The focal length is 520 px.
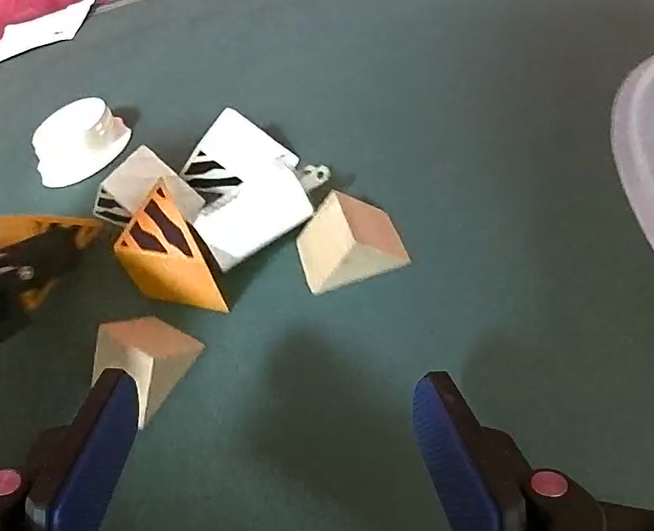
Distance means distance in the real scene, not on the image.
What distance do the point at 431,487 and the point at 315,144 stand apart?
0.560 ft

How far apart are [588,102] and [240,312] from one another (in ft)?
0.667

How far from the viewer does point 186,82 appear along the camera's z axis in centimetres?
32.6

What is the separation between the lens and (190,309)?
19.8 cm

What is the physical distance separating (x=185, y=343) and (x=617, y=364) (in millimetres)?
149

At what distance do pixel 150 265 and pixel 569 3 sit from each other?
0.335 m

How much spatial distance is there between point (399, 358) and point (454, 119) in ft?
0.440

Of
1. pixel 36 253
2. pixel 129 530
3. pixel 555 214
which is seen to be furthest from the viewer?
pixel 555 214

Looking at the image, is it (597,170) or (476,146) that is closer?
(597,170)

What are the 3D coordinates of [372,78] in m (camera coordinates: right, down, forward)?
(0.027, -0.106, 0.287)

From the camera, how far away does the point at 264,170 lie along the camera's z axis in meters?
0.209

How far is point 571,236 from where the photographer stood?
189mm

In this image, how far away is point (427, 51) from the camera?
297 mm

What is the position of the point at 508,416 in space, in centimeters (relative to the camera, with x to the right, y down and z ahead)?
(5.6, 4.6, 14.9)

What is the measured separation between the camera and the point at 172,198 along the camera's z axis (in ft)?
0.707

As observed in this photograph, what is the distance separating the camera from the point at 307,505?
0.466 ft

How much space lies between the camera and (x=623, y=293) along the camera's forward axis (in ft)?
0.550

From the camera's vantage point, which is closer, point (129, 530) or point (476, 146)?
point (129, 530)

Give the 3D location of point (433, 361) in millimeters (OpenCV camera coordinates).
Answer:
(35, 31, 166)

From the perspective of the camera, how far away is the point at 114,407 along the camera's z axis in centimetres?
9.6

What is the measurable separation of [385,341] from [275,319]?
41 millimetres

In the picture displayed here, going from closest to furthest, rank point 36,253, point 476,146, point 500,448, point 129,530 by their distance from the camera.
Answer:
point 500,448, point 129,530, point 36,253, point 476,146

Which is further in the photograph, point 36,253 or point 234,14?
point 234,14
